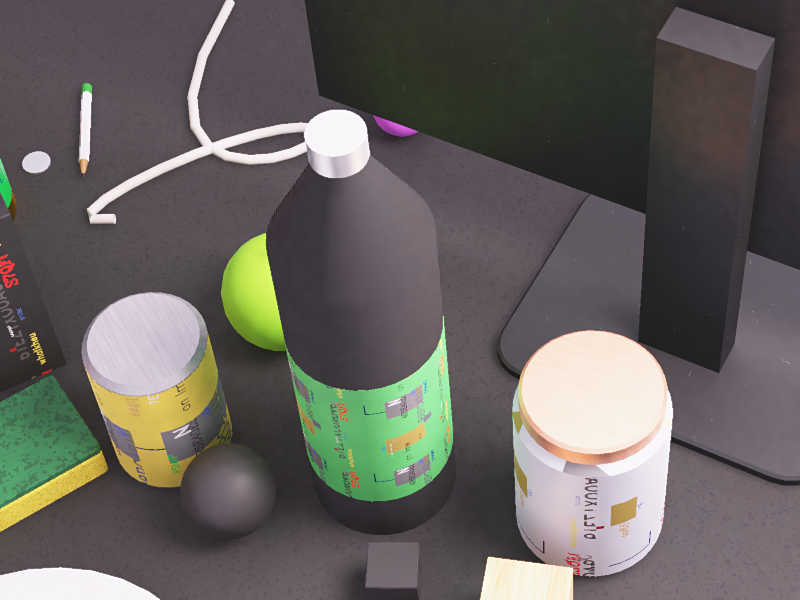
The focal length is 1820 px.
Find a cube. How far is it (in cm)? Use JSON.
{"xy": [393, 571], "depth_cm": 104.8}
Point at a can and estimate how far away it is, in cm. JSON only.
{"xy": [156, 385], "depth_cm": 104.1}
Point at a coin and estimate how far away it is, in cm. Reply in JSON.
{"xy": [36, 162], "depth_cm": 129.6}
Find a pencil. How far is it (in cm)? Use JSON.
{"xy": [85, 127], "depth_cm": 130.6}
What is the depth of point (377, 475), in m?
1.042
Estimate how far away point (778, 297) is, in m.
1.170
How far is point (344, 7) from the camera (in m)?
1.096
